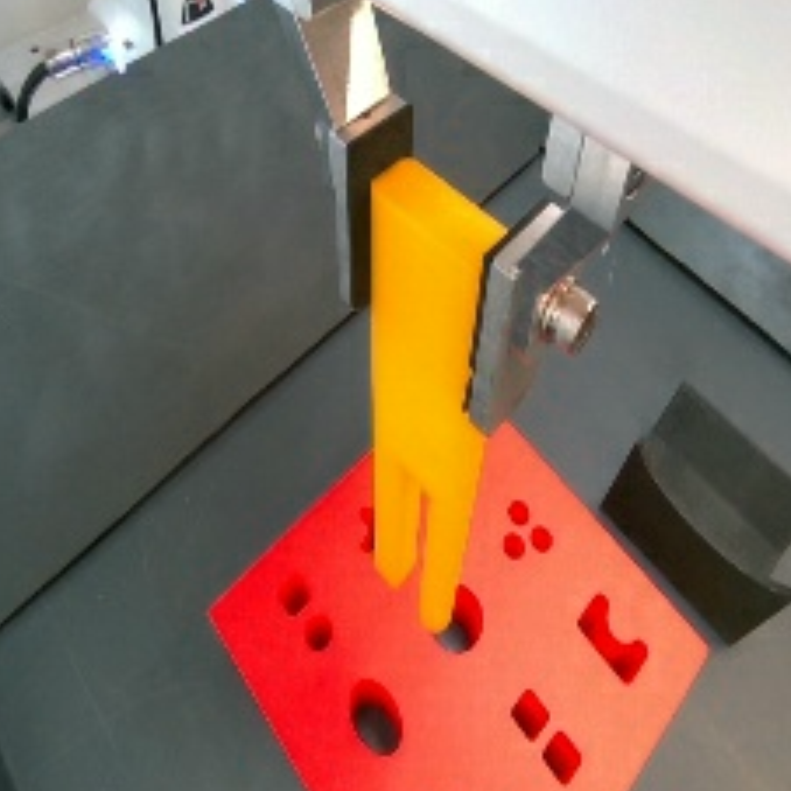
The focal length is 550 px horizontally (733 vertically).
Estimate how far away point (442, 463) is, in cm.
16.8
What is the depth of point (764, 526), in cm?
42.5
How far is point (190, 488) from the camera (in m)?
0.430
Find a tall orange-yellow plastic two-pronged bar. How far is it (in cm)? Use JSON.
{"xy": [428, 243], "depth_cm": 13.0}
